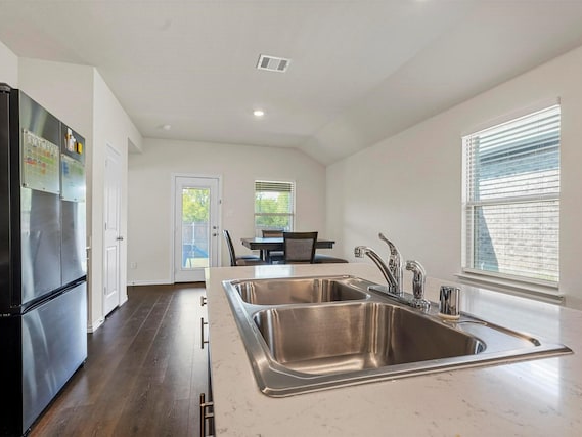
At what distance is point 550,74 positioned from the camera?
227 centimetres

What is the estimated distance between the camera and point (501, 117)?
266 centimetres

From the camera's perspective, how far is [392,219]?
4.21 m

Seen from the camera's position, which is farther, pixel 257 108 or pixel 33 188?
pixel 257 108

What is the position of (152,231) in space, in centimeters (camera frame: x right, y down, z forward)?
(-242, 23, 528)

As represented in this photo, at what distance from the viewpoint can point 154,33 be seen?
7.95 feet

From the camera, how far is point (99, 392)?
1925mm

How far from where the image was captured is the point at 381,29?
93.4 inches

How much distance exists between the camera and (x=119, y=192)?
387 centimetres

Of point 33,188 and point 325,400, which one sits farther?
point 33,188

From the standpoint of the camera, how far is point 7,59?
2613 mm

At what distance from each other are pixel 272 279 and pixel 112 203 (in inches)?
117

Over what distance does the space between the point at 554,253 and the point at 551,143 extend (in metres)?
0.82

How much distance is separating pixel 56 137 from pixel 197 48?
142 centimetres

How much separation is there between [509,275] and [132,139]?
489 cm

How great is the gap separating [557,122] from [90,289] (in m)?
4.14

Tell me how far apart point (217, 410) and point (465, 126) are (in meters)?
3.36

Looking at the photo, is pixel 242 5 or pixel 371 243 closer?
pixel 242 5

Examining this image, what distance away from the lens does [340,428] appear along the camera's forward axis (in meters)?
0.42

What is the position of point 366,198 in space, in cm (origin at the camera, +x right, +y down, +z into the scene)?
(120, -33, 487)

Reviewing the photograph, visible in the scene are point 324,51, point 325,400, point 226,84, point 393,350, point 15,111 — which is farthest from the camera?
point 226,84

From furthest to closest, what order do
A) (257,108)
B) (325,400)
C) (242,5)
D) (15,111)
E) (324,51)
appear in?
1. (257,108)
2. (324,51)
3. (242,5)
4. (15,111)
5. (325,400)

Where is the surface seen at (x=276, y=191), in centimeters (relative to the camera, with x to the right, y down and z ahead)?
(-29, -53, 607)
